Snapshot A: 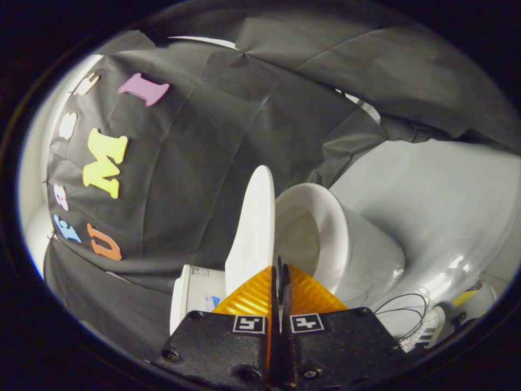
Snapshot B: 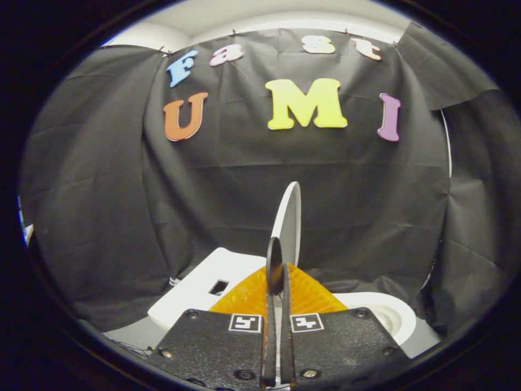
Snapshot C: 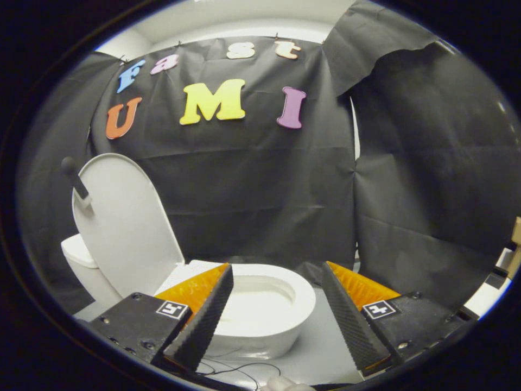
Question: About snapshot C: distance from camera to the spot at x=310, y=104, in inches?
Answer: Along the camera's viewing axis, the spot at x=310, y=104 is 35.3 in out.

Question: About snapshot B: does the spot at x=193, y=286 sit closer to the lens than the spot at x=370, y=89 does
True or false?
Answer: True

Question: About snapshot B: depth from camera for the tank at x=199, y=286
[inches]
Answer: From the look of it, the tank at x=199, y=286 is 13.9 in from the camera.

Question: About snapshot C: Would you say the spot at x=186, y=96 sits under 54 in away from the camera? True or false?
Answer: True

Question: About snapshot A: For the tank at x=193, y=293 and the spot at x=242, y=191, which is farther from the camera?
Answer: Given the tank at x=193, y=293 and the spot at x=242, y=191, the farther one from the lens is the spot at x=242, y=191.

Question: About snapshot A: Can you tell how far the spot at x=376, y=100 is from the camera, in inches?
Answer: The z-distance from the camera to the spot at x=376, y=100 is 17.3 in.

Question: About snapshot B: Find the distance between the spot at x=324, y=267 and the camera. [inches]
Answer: Looking through the camera, the spot at x=324, y=267 is about 39.6 in away.

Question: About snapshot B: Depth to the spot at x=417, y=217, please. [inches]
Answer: The spot at x=417, y=217 appears at a camera distance of 27.2 in.

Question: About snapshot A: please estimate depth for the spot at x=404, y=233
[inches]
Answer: Along the camera's viewing axis, the spot at x=404, y=233 is 16.7 in out.

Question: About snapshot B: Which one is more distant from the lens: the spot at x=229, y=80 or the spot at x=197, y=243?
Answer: From the camera's viewpoint, the farther of the spot at x=229, y=80 and the spot at x=197, y=243 is the spot at x=197, y=243.

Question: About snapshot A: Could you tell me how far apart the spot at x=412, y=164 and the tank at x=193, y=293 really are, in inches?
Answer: In the real scene, the spot at x=412, y=164 and the tank at x=193, y=293 are separated by 37.7 in, point to point.

